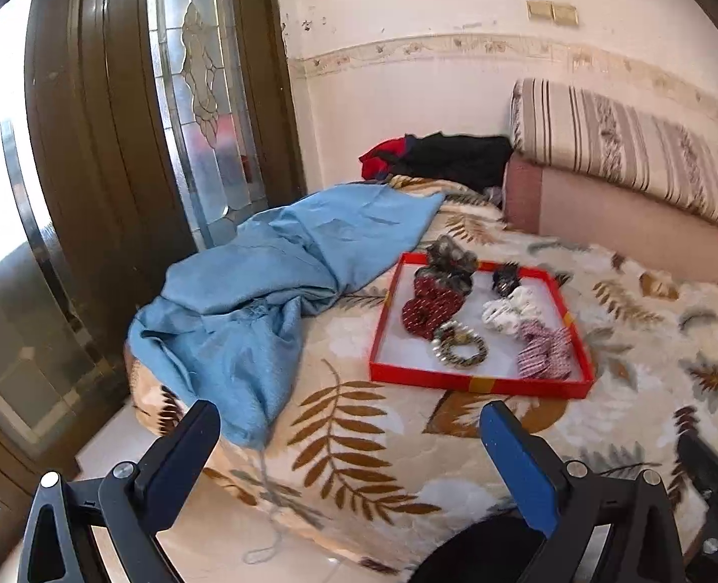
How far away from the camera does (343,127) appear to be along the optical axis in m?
1.184

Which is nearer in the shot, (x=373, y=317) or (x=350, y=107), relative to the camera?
(x=373, y=317)

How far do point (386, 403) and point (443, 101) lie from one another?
1037 mm

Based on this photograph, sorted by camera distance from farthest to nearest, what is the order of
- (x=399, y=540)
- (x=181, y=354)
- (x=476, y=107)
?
1. (x=476, y=107)
2. (x=181, y=354)
3. (x=399, y=540)

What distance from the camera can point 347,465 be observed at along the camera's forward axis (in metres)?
0.263

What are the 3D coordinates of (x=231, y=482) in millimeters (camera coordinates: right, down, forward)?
(-199, 296, 385)

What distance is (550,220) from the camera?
0.674 meters

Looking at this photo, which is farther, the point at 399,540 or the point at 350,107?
the point at 350,107

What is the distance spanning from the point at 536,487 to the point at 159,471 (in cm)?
10.3

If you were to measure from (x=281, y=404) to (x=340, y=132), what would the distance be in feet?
3.952

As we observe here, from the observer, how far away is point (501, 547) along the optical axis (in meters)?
0.166

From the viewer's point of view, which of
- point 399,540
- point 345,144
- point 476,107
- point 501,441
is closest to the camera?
point 501,441

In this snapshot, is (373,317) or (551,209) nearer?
(373,317)

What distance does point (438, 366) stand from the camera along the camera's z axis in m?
0.340

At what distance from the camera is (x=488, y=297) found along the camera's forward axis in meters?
0.442

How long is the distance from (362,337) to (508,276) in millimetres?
246

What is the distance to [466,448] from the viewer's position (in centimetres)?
25.3

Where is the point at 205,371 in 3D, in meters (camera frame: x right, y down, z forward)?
(-0.197, 0.101, 0.352)

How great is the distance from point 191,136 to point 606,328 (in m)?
1.190

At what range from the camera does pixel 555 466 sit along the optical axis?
0.063 meters

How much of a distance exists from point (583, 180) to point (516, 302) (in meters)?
0.516

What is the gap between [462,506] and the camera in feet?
0.708

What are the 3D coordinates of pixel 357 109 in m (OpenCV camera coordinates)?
(-0.003, -0.743, 1.104)
